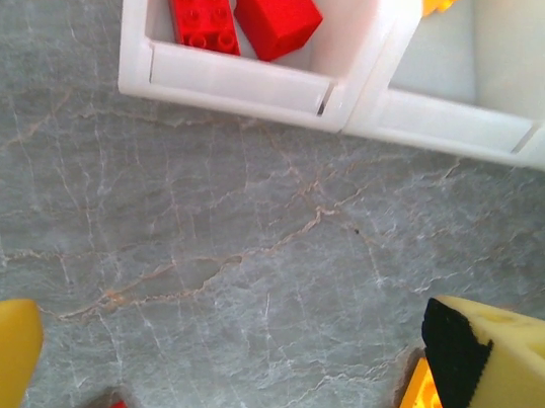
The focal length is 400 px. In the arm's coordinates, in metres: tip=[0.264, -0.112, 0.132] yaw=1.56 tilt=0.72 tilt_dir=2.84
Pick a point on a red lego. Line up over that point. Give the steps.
Red lego: pixel (278, 14)
Where the gripper would land: (172, 291)
Error right in the image ~ 0.051 m
Error up in the image ~ 0.148 m
Image right, in the arm's axes = (cos(yaw), sin(yaw)) = (cos(1.56), sin(1.56)) = (0.011, 1.000)
Image up, in the arm's axes = (-sin(yaw), cos(yaw)) = (-1.000, 0.011)
Move = error right * image right + error up * image up = 0.051 * (0.011, 1.000) + 0.148 * (-1.000, 0.011) = (-0.147, 0.053) m
New position = tip + move = (0.264, -0.112) + (-0.147, 0.053) = (0.117, -0.059) m
Length of the move = sqrt((-0.147)**2 + 0.053**2) = 0.156 m
Already lined up (within 0.02 m)? 0.156 >= 0.02, so no
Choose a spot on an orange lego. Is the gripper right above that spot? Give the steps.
Orange lego: pixel (421, 399)
Where the gripper would land: (172, 291)
Error right in the image ~ 0.132 m
Error up in the image ~ -0.058 m
Image right, in the arm's axes = (cos(yaw), sin(yaw)) = (cos(1.56), sin(1.56)) = (0.011, 1.000)
Image up, in the arm's axes = (-sin(yaw), cos(yaw)) = (-1.000, 0.011)
Move = error right * image right + error up * image up = 0.132 * (0.011, 1.000) + (-0.058) * (-1.000, 0.011) = (0.059, 0.131) m
New position = tip + move = (0.264, -0.112) + (0.059, 0.131) = (0.323, 0.019) m
Length of the move = sqrt(0.059**2 + 0.131**2) = 0.144 m
Lined up (within 0.02 m)? 0.144 >= 0.02, so no
